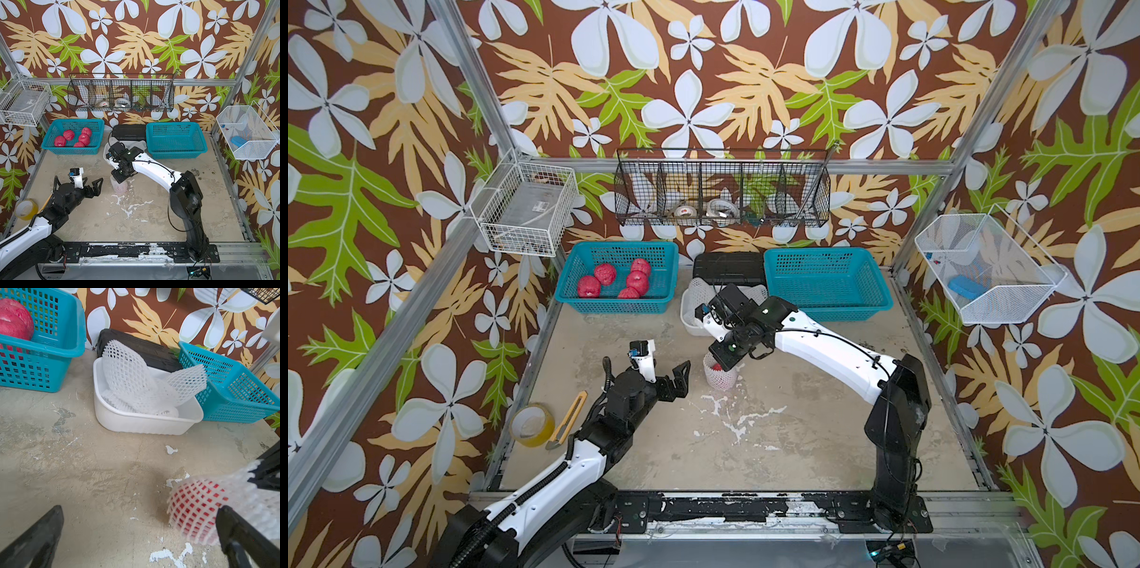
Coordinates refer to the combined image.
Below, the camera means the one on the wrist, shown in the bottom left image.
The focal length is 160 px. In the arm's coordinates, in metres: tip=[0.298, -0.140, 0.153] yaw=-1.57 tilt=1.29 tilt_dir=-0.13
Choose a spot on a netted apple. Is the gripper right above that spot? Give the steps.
Netted apple: at (194, 505)
Where the gripper would land: (95, 555)
Error right in the image ~ 0.078 m
Error up in the image ~ 0.030 m
Image right, in the arm's axes = (cos(yaw), sin(yaw)) = (cos(-1.57), sin(-1.57)) = (0.001, -1.000)
Image up, in the arm's axes = (-sin(yaw), cos(yaw)) = (1.000, 0.001)
Move = error right * image right + error up * image up = 0.078 * (0.001, -1.000) + 0.030 * (1.000, 0.001) = (0.030, -0.078) m
Target = tip + move = (0.298, -0.140) + (0.030, -0.078) = (0.328, -0.218) m
Distance to move = sqrt(0.030**2 + (-0.078)**2) = 0.084 m
Lined up (within 0.02 m)? 0.084 >= 0.02, so no
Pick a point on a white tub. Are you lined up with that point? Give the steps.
White tub: at (148, 424)
Where the gripper would land: (95, 555)
Error right in the image ~ 0.054 m
Error up in the image ~ 0.182 m
Image right, in the arm's axes = (cos(yaw), sin(yaw)) = (cos(-1.57), sin(-1.57)) = (0.001, -1.000)
Image up, in the arm's axes = (-sin(yaw), cos(yaw)) = (1.000, 0.001)
Move = error right * image right + error up * image up = 0.054 * (0.001, -1.000) + 0.182 * (1.000, 0.001) = (0.182, -0.054) m
Target = tip + move = (0.298, -0.140) + (0.182, -0.054) = (0.480, -0.194) m
Distance to move = sqrt(0.182**2 + (-0.054)**2) = 0.190 m
Lined up (within 0.02 m)? 0.190 >= 0.02, so no
